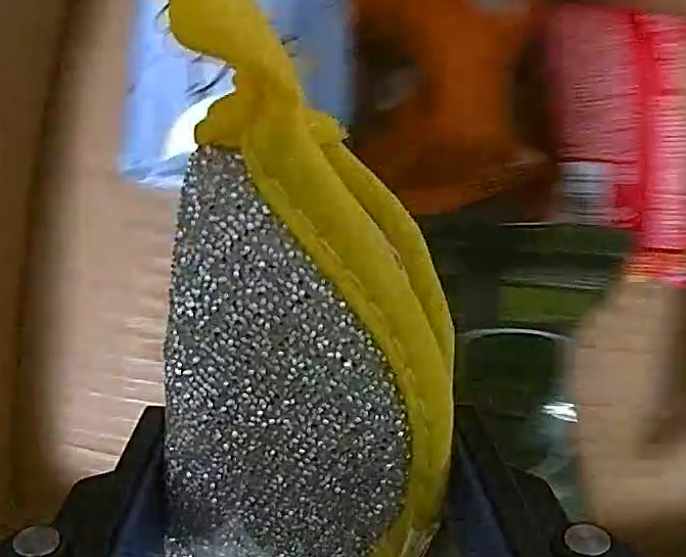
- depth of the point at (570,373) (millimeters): 232
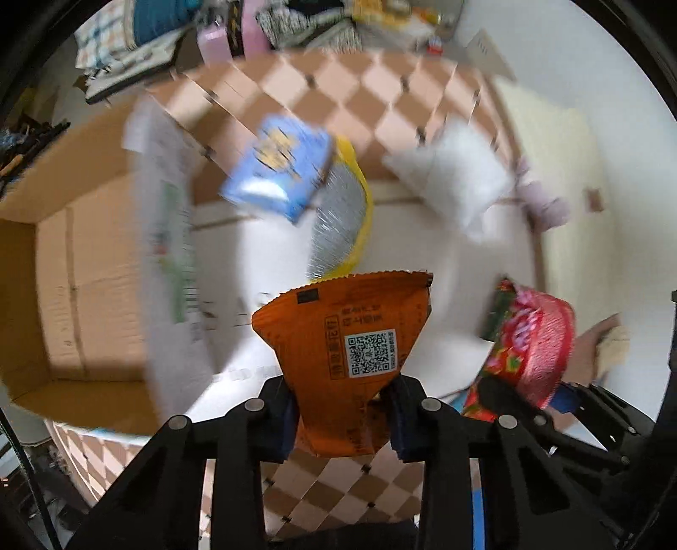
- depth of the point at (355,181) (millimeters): 221
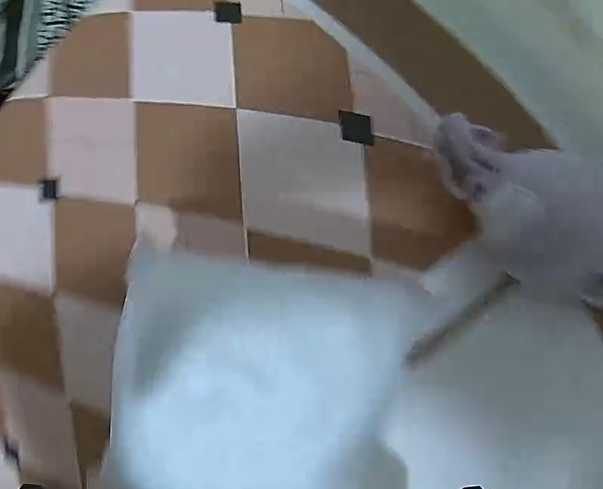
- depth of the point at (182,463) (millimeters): 141
